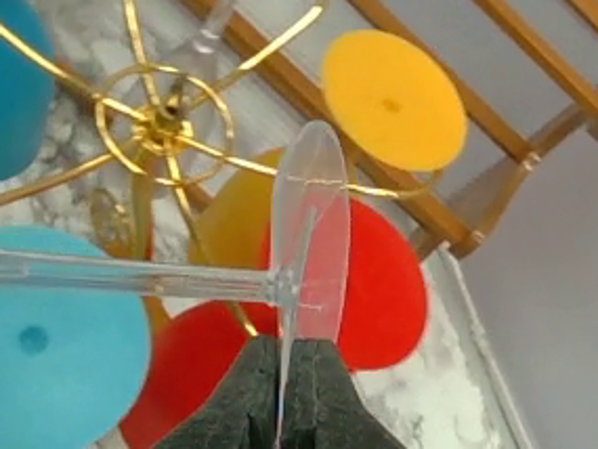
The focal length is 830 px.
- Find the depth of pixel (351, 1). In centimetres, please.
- 69.2cm
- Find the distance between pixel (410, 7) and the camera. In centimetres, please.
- 79.9cm
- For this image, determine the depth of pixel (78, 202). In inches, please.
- 26.3in
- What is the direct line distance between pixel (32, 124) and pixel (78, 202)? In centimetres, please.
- 24.4cm
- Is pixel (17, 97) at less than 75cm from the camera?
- Yes
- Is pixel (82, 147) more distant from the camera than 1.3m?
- No
